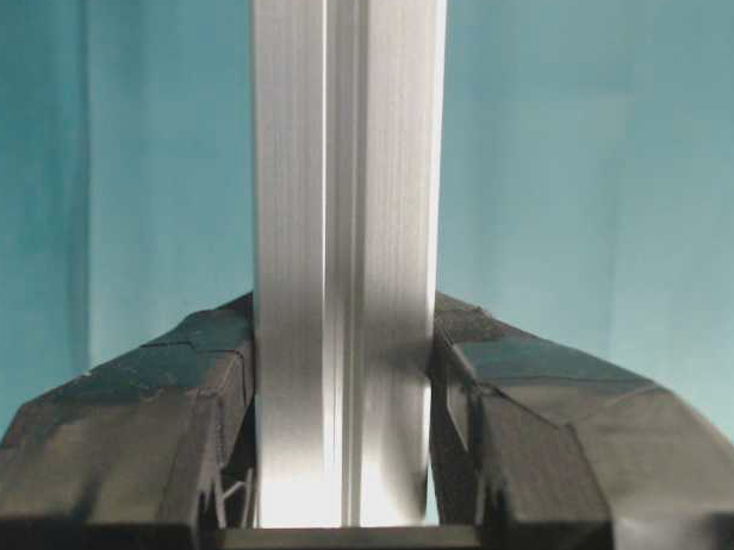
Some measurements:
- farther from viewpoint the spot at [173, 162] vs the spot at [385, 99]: spot at [173, 162]
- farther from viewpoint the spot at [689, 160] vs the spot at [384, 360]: spot at [689, 160]
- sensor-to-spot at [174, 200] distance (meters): 0.484
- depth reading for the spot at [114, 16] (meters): 0.467
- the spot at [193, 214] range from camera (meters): 0.486
